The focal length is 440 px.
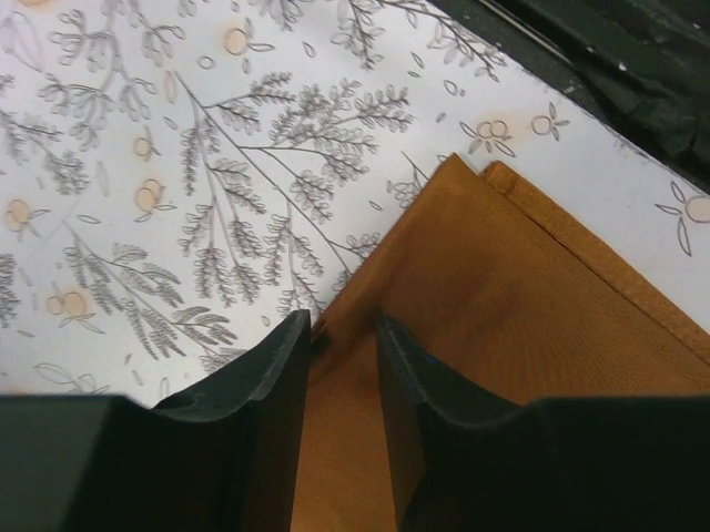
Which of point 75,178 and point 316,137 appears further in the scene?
point 75,178

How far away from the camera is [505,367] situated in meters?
0.142

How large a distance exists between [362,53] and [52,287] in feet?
0.537

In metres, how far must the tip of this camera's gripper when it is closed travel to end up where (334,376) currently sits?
0.021

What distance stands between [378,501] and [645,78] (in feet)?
0.533

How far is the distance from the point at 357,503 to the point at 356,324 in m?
0.067

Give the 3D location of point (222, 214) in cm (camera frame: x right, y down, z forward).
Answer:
(-4.7, -2.1, 16.5)

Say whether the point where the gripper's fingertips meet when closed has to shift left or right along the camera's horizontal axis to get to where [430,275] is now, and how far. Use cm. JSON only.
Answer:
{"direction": "right", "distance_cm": 2.9}

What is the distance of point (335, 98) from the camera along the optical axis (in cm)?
14.9

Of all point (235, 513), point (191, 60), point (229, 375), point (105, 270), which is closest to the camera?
point (235, 513)

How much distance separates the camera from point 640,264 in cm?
13.2

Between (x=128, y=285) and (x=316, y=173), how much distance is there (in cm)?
9.4

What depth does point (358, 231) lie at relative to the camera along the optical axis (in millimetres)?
153

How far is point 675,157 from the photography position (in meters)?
0.128

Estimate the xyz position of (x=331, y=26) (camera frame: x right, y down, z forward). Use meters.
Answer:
(-0.005, -0.083, 0.146)

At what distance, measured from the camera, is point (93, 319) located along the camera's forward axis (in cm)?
18.7

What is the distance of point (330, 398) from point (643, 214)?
11.8cm

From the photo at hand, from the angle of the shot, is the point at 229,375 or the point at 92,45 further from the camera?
the point at 92,45

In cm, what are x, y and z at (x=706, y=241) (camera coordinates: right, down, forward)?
(10.7, -0.9, 12.7)

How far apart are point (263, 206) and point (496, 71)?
3.56 inches

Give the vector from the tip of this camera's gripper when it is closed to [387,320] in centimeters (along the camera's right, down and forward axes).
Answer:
(1.4, -0.3, -1.7)

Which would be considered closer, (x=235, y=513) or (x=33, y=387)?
(x=235, y=513)

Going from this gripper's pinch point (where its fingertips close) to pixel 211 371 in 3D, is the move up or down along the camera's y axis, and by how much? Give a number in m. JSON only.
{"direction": "down", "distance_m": 0.023}

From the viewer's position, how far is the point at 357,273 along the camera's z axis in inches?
5.98

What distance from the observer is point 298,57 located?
5.92 inches

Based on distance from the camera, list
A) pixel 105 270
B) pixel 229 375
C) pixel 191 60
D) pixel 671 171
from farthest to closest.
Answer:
pixel 105 270, pixel 191 60, pixel 671 171, pixel 229 375

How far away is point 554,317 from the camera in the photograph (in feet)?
0.450
